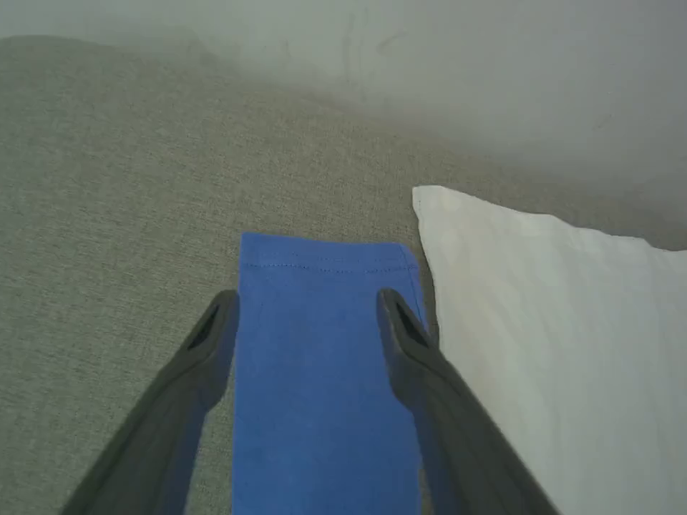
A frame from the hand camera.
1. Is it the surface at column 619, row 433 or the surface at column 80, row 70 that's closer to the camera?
surface at column 619, row 433
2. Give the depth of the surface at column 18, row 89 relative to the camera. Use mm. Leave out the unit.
226
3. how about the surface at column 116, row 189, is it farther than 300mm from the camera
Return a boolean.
False
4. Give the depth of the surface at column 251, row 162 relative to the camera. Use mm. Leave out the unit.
231
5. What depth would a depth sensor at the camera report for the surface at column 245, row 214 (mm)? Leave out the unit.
214
